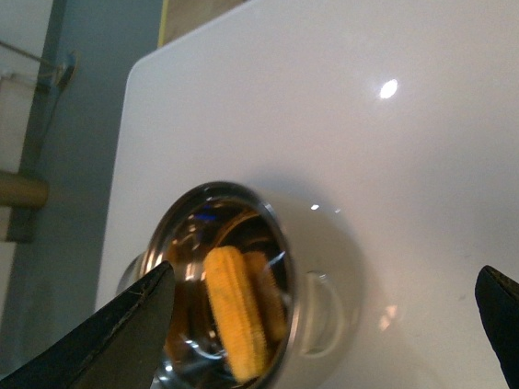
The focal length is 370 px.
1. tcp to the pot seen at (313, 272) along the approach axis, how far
202 millimetres.
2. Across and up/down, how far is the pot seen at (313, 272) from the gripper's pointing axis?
10 millimetres to the right, 181 millimetres down.
